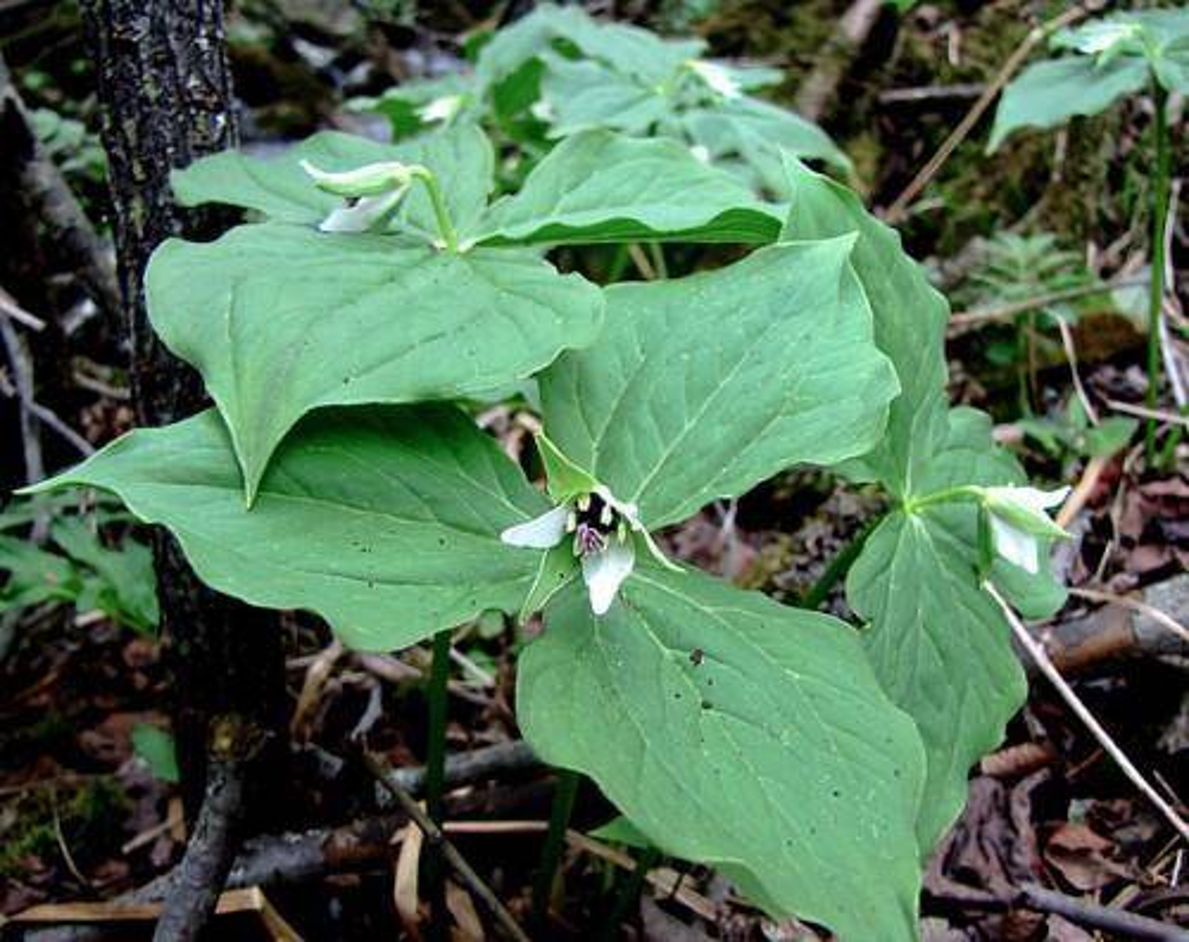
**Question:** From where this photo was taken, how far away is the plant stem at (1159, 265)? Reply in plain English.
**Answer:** The camera is 66.0 centimetres from the plant stem at (1159, 265).

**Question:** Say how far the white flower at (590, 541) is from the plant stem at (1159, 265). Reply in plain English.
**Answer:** Approximately 32.8 centimetres.

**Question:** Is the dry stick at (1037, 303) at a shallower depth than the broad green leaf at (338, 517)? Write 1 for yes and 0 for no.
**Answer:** 0

